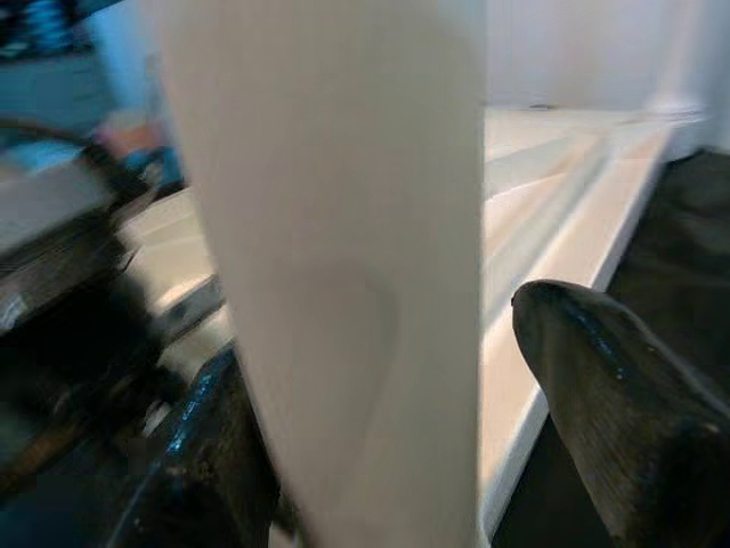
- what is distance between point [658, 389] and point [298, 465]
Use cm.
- 5.1 centimeters.
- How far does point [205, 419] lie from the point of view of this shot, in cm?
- 6.1 centimeters.
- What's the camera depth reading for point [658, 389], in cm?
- 6.2 centimeters.
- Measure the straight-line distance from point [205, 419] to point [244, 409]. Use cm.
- 0.5 centimeters.
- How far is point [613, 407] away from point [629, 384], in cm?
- 0.4 centimeters.
